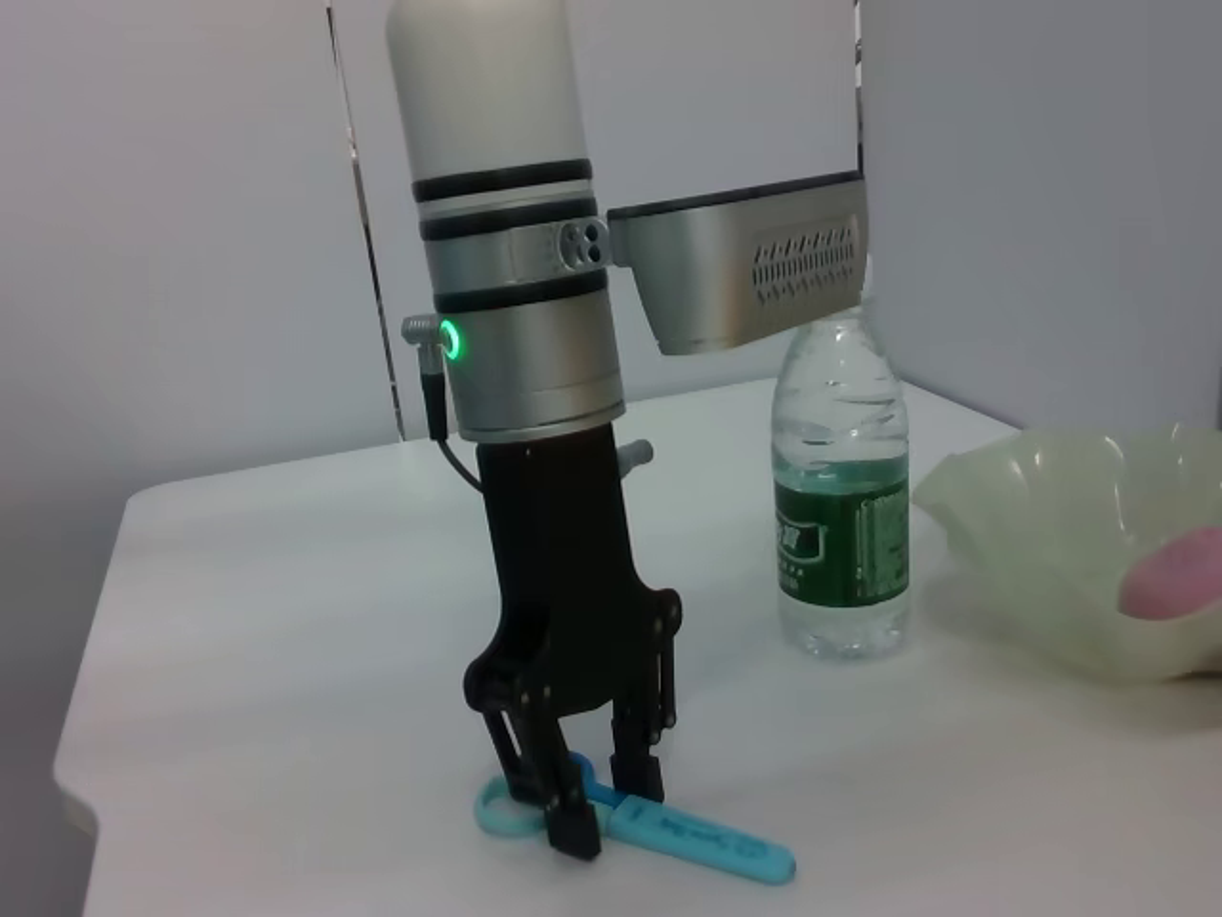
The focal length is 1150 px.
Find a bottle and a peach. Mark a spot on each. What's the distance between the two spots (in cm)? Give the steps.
Bottle: pixel (841, 493), depth: about 49.5 cm
Peach: pixel (1175, 575), depth: about 48.5 cm
Difference across the image: about 14.0 cm
Depth difference = 49.5 - 48.5 = 1.0 cm
Distance = sqrt(difference across the image^2 + depth difference^2) = sqrt(14.0^2 + 1.0^2) = 14.0 cm
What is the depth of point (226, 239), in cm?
84.6
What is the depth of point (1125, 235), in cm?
68.0
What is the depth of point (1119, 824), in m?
0.404
